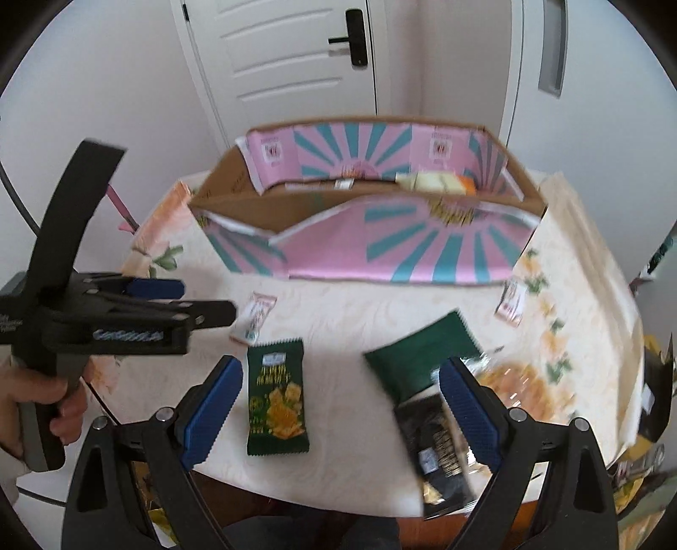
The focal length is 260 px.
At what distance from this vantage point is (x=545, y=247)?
0.25 meters

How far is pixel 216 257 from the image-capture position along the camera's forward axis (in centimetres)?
30.2

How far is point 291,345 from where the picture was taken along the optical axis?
0.22 m

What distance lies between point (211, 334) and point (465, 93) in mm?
622

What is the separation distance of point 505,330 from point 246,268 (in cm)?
27.2

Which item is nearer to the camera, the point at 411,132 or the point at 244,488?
the point at 244,488

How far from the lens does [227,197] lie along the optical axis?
0.19 metres

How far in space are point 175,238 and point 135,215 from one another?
621 mm

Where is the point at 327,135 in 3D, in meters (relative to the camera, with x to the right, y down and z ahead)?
(-0.015, -0.196, 0.291)

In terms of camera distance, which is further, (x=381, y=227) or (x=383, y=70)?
(x=383, y=70)

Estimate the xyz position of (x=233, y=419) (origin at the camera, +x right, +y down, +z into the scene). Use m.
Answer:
(-0.089, 0.111, 0.188)

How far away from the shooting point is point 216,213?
0.665 ft

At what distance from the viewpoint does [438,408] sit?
0.17 meters

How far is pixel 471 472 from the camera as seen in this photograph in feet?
0.46

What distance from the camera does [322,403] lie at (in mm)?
192

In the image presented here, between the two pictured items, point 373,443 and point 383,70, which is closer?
point 373,443

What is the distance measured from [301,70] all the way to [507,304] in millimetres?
1136

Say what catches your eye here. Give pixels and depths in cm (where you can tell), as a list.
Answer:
- white door [296,55]
- black packet [439,449]: 15.2 cm
- small pink-white packet [511,303]: 21.3 cm
- pink-and-teal cardboard box [380,254]: 22.5 cm
- plain dark green packet [422,364]: 19.4 cm
- small white snack packet [253,317]: 24.5 cm
